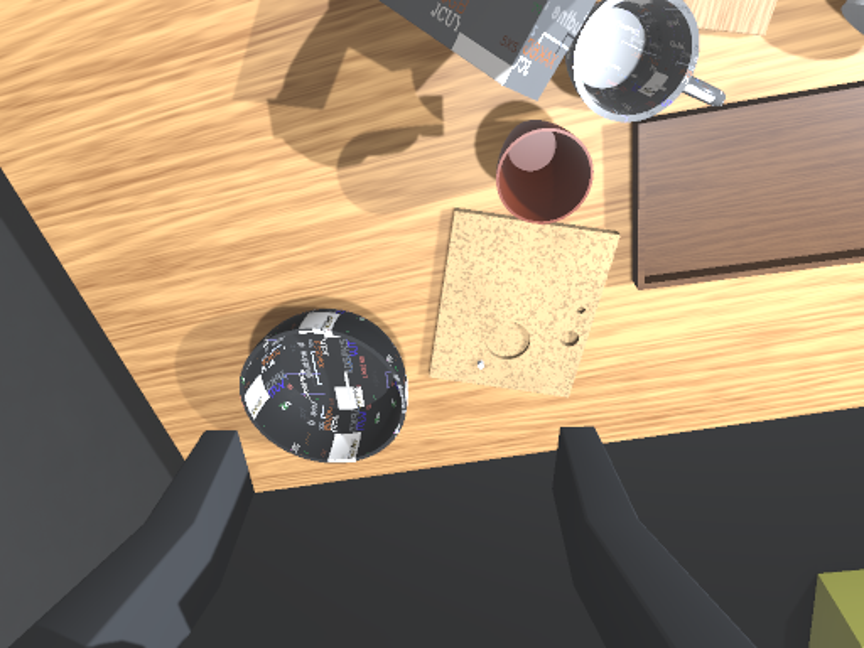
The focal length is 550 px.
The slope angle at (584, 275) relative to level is 0°.
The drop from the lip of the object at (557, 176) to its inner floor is 8.9 centimetres.
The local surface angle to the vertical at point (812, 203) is 90°.
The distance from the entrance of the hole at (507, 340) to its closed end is 0.5 centimetres.
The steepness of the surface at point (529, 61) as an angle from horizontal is 50°.
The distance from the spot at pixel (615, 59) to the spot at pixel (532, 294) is 19.1 centimetres.
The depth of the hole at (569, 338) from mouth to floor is 0.7 centimetres.
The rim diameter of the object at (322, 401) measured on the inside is 14.2 centimetres.
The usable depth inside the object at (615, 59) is 7.8 centimetres.
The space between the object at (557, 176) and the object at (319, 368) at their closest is 16.7 centimetres.
